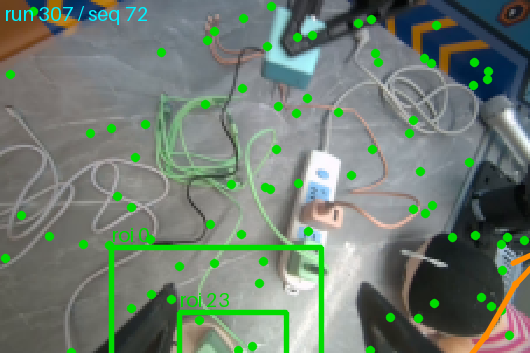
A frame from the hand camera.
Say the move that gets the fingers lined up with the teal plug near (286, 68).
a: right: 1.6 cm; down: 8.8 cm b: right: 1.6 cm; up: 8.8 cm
b: right: 1.6 cm; up: 8.8 cm

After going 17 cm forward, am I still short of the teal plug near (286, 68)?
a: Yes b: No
b: No

